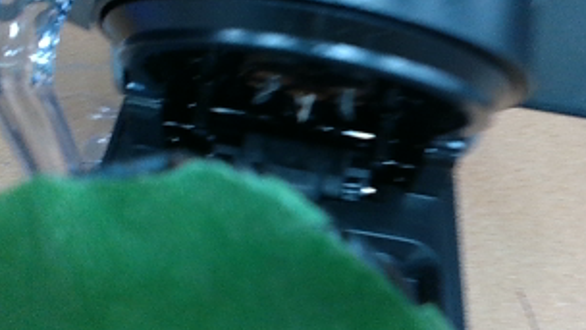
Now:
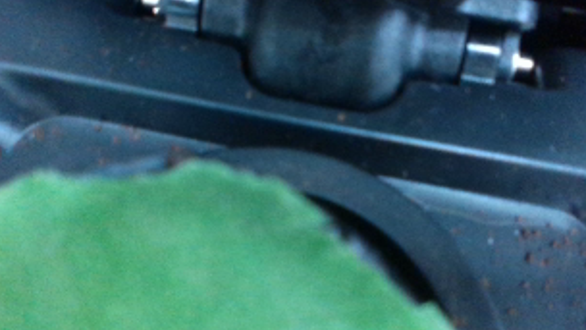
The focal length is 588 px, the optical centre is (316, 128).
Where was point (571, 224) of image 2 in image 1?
[390, 259]
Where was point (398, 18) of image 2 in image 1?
[318, 174]
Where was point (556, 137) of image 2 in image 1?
[382, 222]
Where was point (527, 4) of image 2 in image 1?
[367, 170]
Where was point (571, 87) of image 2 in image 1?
[388, 200]
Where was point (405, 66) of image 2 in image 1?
[321, 193]
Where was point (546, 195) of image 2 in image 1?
[380, 246]
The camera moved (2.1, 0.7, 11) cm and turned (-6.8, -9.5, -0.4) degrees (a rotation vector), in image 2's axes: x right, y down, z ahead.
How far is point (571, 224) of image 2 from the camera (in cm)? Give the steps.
Same point in image 1: (390, 259)
Lens distortion: small
With the camera's turn undone = (390, 259) rotated by (6.8, 9.5, 0.4) degrees = (489, 191)
Shift in x = 489 - 571 = -82 px
Pixels from centre = 489 - 316 = 173 px
Depth = (focal length * move right - pixels from centre * move ahead) / shift = (588 * 2.1 - 173 * 11) / (-82) = (1234.8 - 1903) / (-82) = -668.2 / (-82) = 8.1 cm
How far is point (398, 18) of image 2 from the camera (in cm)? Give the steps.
Same point in image 1: (318, 174)
Lens distortion: small
With the camera's turn undone = (318, 174) rotated by (6.8, 9.5, 0.4) degrees = (416, 104)
Shift in y = 104 - 18 = 86 px
Pixels from centre = 104 - 128 = -24 px
Depth = (focal length * move down - pixels from centre * move ahead) / shift = (588 * 0.7 - (-24) * 11) / 86 = (411.6 - (-264)) / 86 = 675.6 / 86 = 7.9 cm
